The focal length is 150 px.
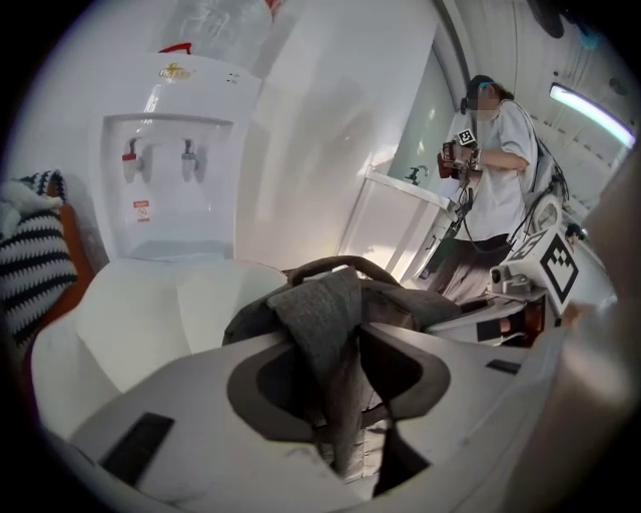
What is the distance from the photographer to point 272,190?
1.949 ft

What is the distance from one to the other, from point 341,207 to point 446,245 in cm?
136.1

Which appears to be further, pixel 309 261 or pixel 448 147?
pixel 309 261

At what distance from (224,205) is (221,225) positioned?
1.76 inches

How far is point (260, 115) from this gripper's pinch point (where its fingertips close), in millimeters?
644

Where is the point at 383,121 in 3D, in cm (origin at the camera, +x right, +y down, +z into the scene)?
(32.9, -76.0, 70.2)

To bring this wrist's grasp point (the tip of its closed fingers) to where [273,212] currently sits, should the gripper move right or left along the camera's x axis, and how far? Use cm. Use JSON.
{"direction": "left", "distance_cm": 24.9}

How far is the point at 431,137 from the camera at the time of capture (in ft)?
4.30

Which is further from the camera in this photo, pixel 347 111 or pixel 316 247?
pixel 316 247

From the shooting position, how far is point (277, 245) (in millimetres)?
763

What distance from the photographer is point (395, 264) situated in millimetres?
815

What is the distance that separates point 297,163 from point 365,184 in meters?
0.46

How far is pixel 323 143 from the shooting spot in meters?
0.60

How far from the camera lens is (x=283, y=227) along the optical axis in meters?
0.73

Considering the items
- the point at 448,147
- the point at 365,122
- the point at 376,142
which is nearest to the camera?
the point at 448,147

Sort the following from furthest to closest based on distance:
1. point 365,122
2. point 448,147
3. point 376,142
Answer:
point 376,142
point 365,122
point 448,147

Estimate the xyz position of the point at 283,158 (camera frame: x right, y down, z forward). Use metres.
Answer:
(-0.175, -0.370, 0.545)

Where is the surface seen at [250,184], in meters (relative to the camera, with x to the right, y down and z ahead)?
(-0.296, -0.254, 0.523)

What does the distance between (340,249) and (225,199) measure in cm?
87.1

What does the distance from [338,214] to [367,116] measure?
0.58 metres

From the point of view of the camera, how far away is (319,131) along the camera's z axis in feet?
1.83

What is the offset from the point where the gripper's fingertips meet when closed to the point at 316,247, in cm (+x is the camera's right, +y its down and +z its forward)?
(-7.3, -6.8, 83.9)

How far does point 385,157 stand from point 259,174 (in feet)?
2.64

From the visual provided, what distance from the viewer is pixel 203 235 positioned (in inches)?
10.69

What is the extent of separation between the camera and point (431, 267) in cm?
155.5

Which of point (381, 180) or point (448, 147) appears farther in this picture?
point (381, 180)
